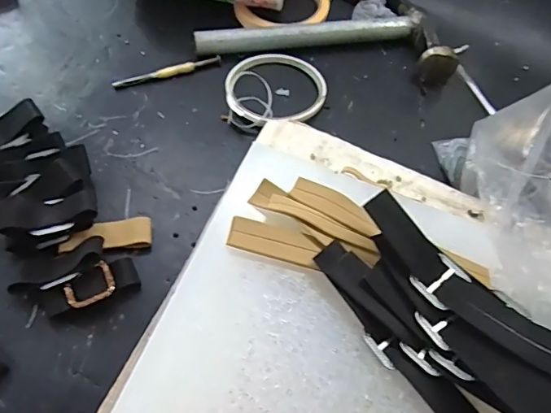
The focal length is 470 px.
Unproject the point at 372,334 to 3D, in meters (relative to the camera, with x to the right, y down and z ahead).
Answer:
(0.054, 0.071, 0.258)

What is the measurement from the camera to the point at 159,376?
238 mm

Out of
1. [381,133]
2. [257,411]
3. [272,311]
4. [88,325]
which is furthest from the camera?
[381,133]

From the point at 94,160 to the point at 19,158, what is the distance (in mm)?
50

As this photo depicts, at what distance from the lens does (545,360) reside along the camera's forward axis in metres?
0.219

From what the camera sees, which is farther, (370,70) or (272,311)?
(370,70)

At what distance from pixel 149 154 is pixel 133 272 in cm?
10.3

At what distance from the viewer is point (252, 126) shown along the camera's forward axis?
14.97 inches

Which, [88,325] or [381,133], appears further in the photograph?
[381,133]

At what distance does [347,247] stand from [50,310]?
18.7 centimetres

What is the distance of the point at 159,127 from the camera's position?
37.8 cm

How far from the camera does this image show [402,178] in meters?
0.343

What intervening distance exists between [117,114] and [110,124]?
1.3 centimetres

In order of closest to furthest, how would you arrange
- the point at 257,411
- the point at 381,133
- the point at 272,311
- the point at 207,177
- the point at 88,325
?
1. the point at 257,411
2. the point at 272,311
3. the point at 88,325
4. the point at 207,177
5. the point at 381,133

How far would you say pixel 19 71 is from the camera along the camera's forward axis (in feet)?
1.293

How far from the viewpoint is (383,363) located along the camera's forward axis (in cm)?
25.3

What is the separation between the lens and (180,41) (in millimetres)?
425

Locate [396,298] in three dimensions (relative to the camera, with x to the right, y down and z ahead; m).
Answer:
(0.068, 0.051, 0.260)

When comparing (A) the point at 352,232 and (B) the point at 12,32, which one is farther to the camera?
(B) the point at 12,32

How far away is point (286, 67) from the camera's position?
1.377 feet

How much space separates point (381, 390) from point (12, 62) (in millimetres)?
388

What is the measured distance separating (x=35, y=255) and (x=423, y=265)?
0.245 metres

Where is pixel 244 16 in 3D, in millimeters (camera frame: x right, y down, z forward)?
(-29, -181, 444)
